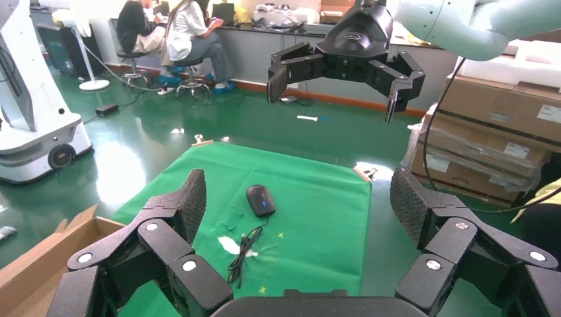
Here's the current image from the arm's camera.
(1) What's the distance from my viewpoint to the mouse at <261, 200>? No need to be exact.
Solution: 0.70 metres.
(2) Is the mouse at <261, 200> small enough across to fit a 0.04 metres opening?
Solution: No.
